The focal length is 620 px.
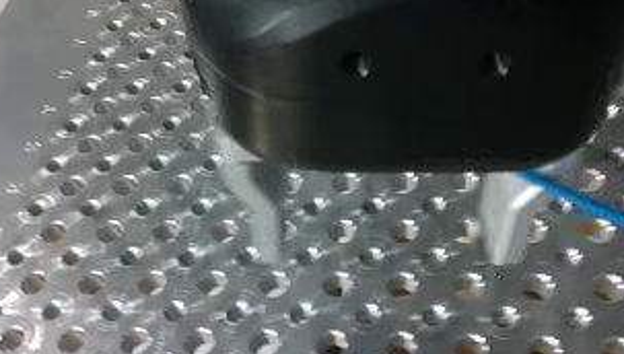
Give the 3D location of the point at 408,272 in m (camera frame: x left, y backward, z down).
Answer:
(-0.030, -0.191, 0.030)

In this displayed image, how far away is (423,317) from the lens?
0.596 feet

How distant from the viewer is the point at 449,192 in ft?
0.680

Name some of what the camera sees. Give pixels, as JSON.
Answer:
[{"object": "cable", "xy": [620, 221]}]

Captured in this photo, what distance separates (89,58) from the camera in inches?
10.91

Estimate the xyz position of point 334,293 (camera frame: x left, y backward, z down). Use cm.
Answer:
(-0.7, -19.4, 3.6)

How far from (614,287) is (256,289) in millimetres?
108

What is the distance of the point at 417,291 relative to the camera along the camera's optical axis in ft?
0.613

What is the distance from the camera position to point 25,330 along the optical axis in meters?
0.199

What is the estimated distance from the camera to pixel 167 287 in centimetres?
20.1

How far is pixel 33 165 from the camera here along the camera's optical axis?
0.243 meters

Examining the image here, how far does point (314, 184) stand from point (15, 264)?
0.104 meters

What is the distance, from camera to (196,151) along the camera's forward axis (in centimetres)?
23.5

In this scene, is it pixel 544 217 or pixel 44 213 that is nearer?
pixel 544 217

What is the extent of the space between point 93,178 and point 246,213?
0.202ft

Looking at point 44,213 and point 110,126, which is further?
point 110,126

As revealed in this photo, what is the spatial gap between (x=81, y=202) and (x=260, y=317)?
0.275 feet

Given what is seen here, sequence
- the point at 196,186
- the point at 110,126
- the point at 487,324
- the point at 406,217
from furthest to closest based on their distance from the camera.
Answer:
the point at 110,126 > the point at 196,186 > the point at 406,217 > the point at 487,324
